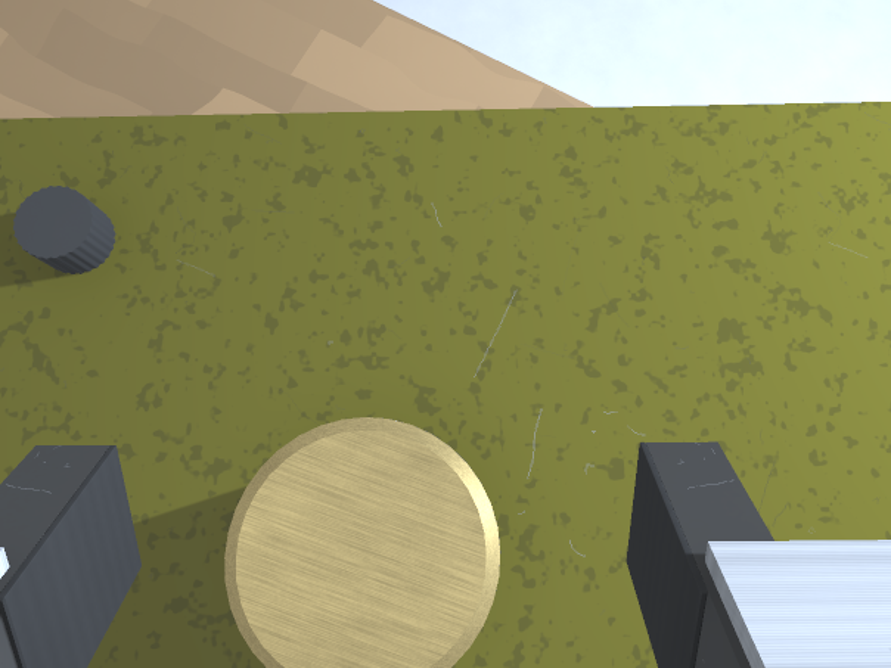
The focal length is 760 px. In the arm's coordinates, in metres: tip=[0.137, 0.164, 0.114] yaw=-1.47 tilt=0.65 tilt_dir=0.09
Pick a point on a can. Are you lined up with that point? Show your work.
Can: pixel (362, 550)
Spot straight below the gripper: (413, 500)
Offset right in the image ≈ -0.013 m
Offset up in the image ≈ -0.013 m
Image right, in the arm's axes = (cos(yaw), sin(yaw)) = (cos(-1.47), sin(-1.47)) = (0.101, -0.995)
Image up, in the arm's axes = (-sin(yaw), cos(yaw)) = (0.995, 0.101)
Move = offset right · image right + offset up · image up = -0.013 · (0.101, -0.995) + (-0.013) · (0.995, 0.101) = (-0.014, 0.012) m
Goal = tip + move = (0.137, 0.164) + (-0.014, 0.012) = (0.123, 0.176) m
Distance to move = √((-0.014)² + 0.012²) = 0.018 m
Lined up (within 0.02 m)? 0.018 < 0.02, so yes
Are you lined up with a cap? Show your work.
Cap: pixel (64, 230)
Spot straight below the gripper: (413, 500)
Offset right in the image ≈ -0.147 m
Offset up in the image ≈ 0.107 m
Image right, in the arm's axes = (cos(yaw), sin(yaw)) = (cos(-1.47), sin(-1.47)) = (0.101, -0.995)
Image up, in the arm's axes = (-sin(yaw), cos(yaw)) = (0.995, 0.101)
Move = offset right · image right + offset up · image up = -0.147 · (0.101, -0.995) + 0.107 · (0.995, 0.101) = (0.092, 0.157) m
Goal = tip + move = (0.137, 0.164) + (0.092, 0.157) = (0.229, 0.321) m
Distance to move = √(0.092² + 0.157²) = 0.182 m
Lined up (within 0.02 m)? 0.182 ≥ 0.02, so no
